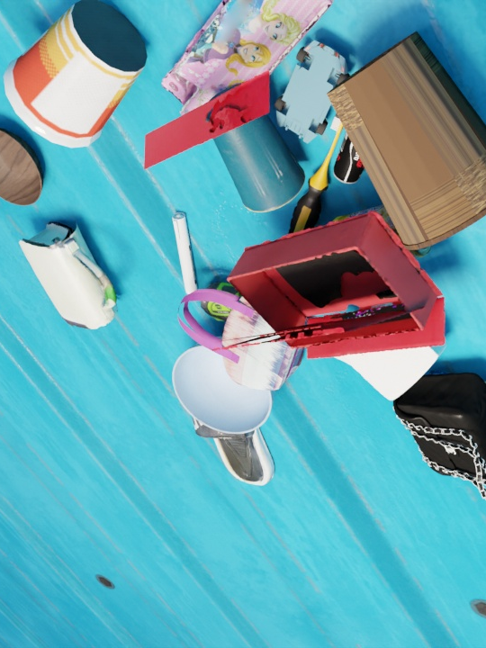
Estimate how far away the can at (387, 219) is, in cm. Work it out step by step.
Edge pixels: (337, 216), (428, 253)
Physical span across the view ≈ 10.9 cm
Span in the image = √((428 − 337)² + (253 − 216)²) = 98 px
Focal length ≈ 830 px
Depth = focal length × physical span ÷ span in the image = 830 × 10.9 ÷ 98 = 92.3 cm
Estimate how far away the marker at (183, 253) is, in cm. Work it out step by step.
Edge pixels: (178, 211), (192, 292)
Physical span across the view ≈ 11.1 cm
Span in the image = √((192 − 178)² + (292 − 211)²) = 82 px
Depth = focal length × physical span ÷ span in the image = 830 × 11.1 ÷ 82 = 112.4 cm
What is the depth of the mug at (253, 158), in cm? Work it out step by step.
Edge pixels: (242, 125), (282, 207)
Physical span across the view ≈ 9.8 cm
Span in the image = √((282 − 242)² + (207 − 125)²) = 91 px
Depth = focal length × physical span ÷ span in the image = 830 × 9.8 ÷ 91 = 89.4 cm
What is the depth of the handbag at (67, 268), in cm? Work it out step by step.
Edge pixels: (43, 229), (102, 327)
Physical span across the view ≈ 16.3 cm
Span in the image = √((102 − 43)² + (327 − 229)²) = 114 px
Depth = focal length × physical span ÷ span in the image = 830 × 16.3 ÷ 114 = 118.7 cm
